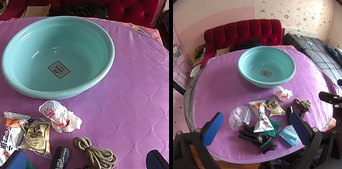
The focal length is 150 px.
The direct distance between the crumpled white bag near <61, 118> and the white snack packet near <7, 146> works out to 13.4cm.
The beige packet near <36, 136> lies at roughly 28.6cm from the camera.
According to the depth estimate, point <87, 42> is 41.2cm from the camera.
